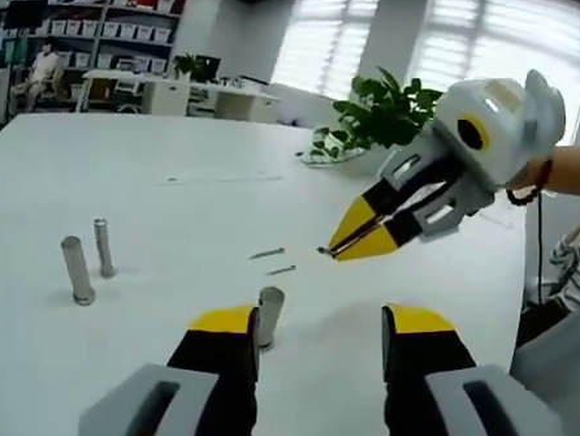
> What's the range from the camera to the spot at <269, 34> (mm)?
approx. 3987 millimetres
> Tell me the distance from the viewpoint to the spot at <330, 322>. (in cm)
approx. 27.6 centimetres
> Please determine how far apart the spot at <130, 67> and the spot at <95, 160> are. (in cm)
approx. 472.4 centimetres
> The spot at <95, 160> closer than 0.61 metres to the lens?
yes
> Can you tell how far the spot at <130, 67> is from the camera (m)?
approx. 3.676 metres
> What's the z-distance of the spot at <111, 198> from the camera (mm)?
approx. 360 millimetres
